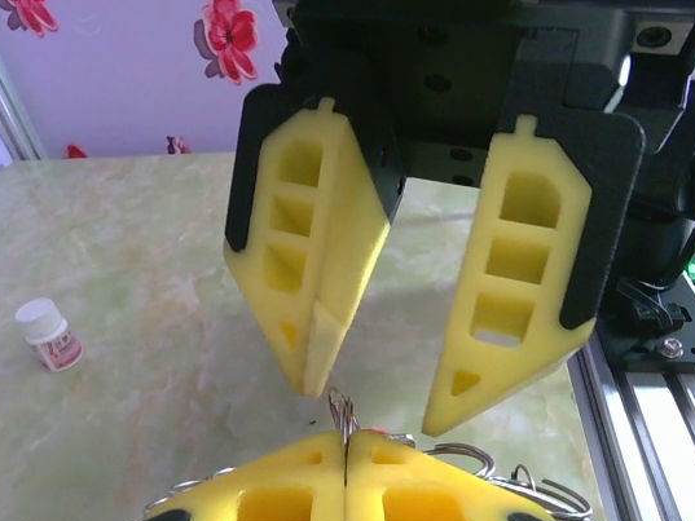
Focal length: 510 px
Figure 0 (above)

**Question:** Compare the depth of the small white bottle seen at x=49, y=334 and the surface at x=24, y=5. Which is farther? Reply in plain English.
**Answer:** It's the surface at x=24, y=5.

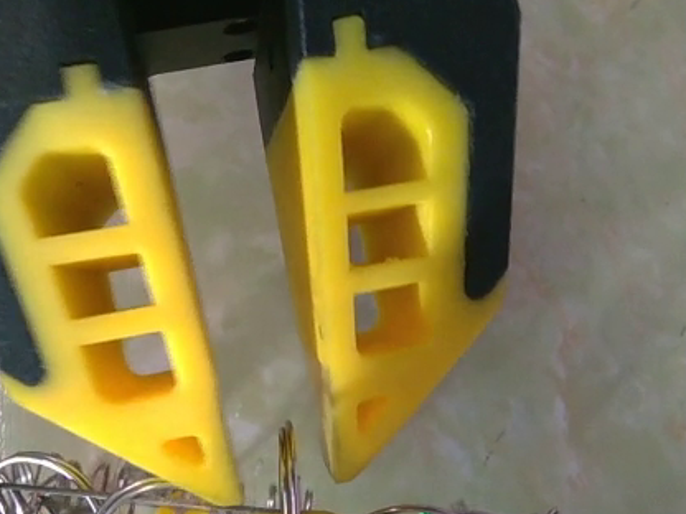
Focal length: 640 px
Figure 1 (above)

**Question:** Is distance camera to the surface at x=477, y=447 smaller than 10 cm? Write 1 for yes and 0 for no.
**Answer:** 0

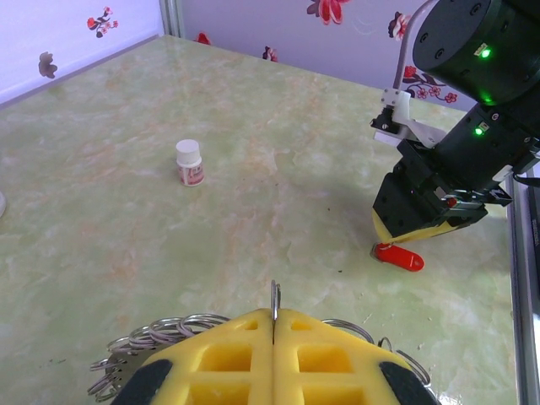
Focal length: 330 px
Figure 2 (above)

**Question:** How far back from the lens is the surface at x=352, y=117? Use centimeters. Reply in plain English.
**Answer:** Roughly 53.7 cm.

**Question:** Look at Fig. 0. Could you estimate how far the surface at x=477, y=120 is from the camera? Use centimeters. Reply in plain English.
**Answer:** It's roughly 13.1 cm from the lens.

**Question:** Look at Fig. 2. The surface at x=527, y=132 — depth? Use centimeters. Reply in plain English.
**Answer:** Depth: 22.1 cm.

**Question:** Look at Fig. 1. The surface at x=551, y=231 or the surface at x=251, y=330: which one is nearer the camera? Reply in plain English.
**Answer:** Going with the surface at x=251, y=330.

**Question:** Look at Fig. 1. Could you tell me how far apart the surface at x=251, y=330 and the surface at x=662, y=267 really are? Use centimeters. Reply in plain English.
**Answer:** My estimate is 20.8 cm.

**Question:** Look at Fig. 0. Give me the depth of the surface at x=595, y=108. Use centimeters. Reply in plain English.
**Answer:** Looks like 9.3 cm.

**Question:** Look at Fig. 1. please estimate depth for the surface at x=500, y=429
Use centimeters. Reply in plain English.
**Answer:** Looks like 28.6 cm.

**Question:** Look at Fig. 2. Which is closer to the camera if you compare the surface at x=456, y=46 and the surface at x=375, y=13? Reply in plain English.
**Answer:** the surface at x=456, y=46

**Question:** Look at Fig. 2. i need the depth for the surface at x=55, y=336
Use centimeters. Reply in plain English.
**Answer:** The depth is 26.8 cm.

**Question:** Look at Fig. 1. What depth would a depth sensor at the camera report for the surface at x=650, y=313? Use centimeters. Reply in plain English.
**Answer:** That's 32.4 cm.

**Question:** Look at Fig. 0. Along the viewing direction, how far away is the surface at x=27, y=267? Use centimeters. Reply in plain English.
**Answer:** I'd say 49.8 cm.

